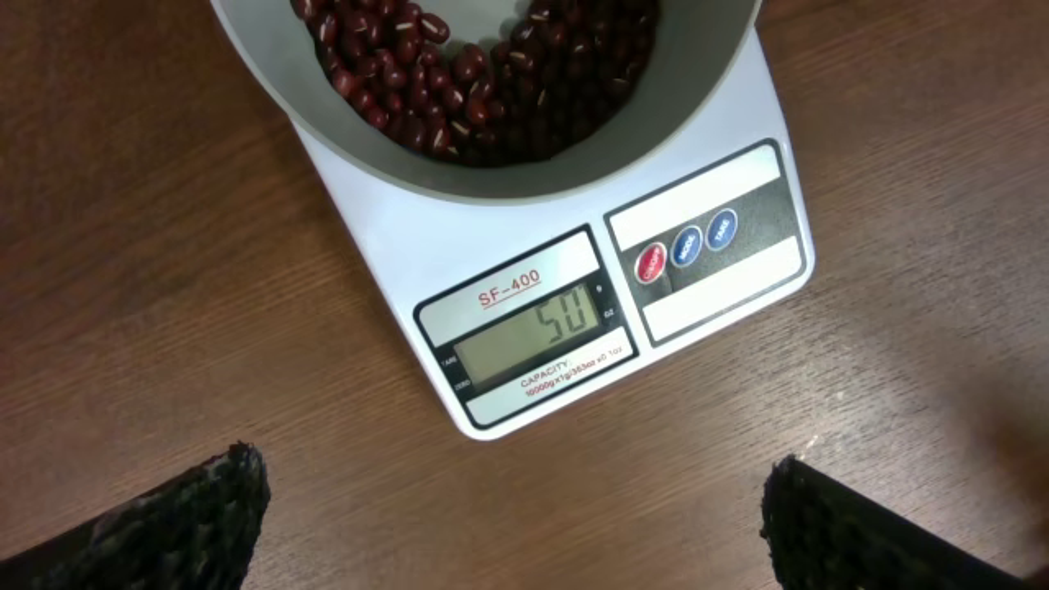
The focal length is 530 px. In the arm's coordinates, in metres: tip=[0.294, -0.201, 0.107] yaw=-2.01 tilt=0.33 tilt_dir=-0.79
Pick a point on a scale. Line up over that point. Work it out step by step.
Scale: at (548, 294)
Spot straight below the gripper: (490, 350)
Offset right in the picture ≈ 0.020 m
Offset up in the picture ≈ 0.021 m
Picture right, in the arm's axes = (cos(yaw), sin(yaw)) = (cos(-2.01), sin(-2.01)) = (-0.425, -0.905)
Picture up, in the arm's axes = (-sin(yaw), cos(yaw)) = (0.905, -0.425)
Move = offset right · picture right + offset up · picture up = 0.020 · (-0.425, -0.905) + 0.021 · (0.905, -0.425) = (0.011, -0.027) m
New position = tip + move = (0.294, -0.201) + (0.011, -0.027) = (0.305, -0.228) m
Length of the move = √(0.011² + (-0.027)²) = 0.029 m
Lined up to begin with (within 0.02 m)? 0.029 ≥ 0.02, so no
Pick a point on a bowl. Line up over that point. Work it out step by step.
Bowl: at (705, 25)
Spot straight below the gripper: (490, 350)
Offset right in the picture ≈ 0.052 m
Offset up in the picture ≈ 0.098 m
Picture right, in the arm's axes = (cos(yaw), sin(yaw)) = (cos(-2.01), sin(-2.01)) = (-0.425, -0.905)
Picture up, in the arm's axes = (-sin(yaw), cos(yaw)) = (0.905, -0.425)
Move = offset right · picture right + offset up · picture up = 0.052 · (-0.425, -0.905) + 0.098 · (0.905, -0.425) = (0.067, -0.089) m
New position = tip + move = (0.294, -0.201) + (0.067, -0.089) = (0.361, -0.290) m
Length of the move = √(0.067² + (-0.089)²) = 0.111 m
Lined up to begin with (within 0.02 m)? 0.111 ≥ 0.02, so no
